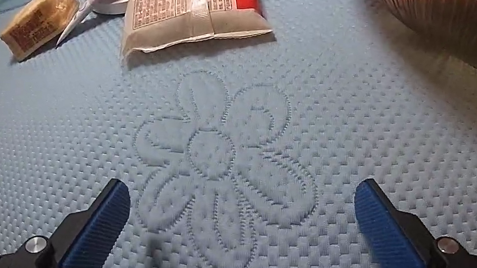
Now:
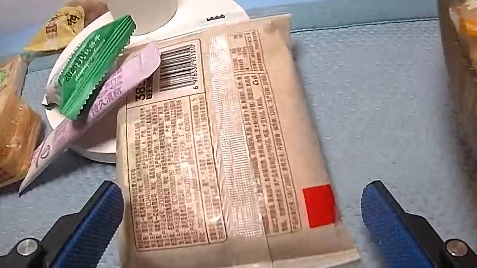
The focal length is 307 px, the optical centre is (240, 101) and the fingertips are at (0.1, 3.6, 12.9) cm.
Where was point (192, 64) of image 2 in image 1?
out of view
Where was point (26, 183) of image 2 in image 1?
[64, 34]
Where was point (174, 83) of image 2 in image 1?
out of view
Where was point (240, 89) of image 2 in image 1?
out of view
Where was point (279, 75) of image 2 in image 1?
out of view
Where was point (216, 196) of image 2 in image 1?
out of view
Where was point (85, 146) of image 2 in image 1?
[110, 1]
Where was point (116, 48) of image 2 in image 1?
out of view
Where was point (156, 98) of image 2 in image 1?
out of view
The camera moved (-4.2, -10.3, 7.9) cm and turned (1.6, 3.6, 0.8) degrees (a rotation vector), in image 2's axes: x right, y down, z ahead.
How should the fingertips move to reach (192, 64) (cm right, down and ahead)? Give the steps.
In image 1: out of view, so can't triangulate
Depth by eye ≈ 14.6 cm
Right of the camera = (x − centre x) × depth / focal length = (192 − 240) × 14.6 / 307 = -2.3 cm
Down from the camera = (y − centre y) × depth / focal length = (64 − 101) × 14.6 / 307 = -1.8 cm
From the fingertips = (right, down, depth) − fingertips = (-2.3, -1.8, 14.6) − (0.1, 3.6, 12.9) = (-2.4, -5.4, 1.7) cm
Would the fingertips close on that exact spot? no
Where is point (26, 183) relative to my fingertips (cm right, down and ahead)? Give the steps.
In image 1: (64, 34)
Lens distortion: too large to triangulate
Depth by eye ≈ 15.2 cm
Right of the camera ≈ -13.3 cm
Down from the camera ≈ 5.1 cm
From the fingertips = (right, down, depth) − fingertips = (-13.3, 5.1, 15.2) − (0.1, 3.6, 12.9) = (-13.4, 1.5, 2.3) cm
Would the fingertips close on that exact spot? no
